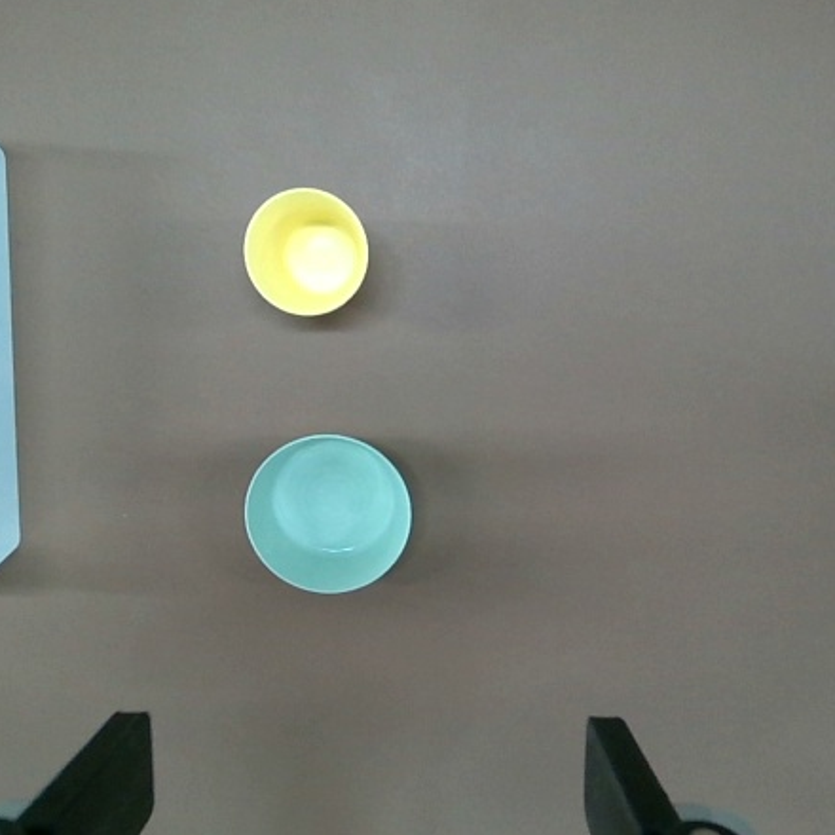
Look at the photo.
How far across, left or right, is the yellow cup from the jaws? 72 millimeters to the left
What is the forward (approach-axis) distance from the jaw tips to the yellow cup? 383 millimeters
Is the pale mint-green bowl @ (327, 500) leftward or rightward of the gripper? Left
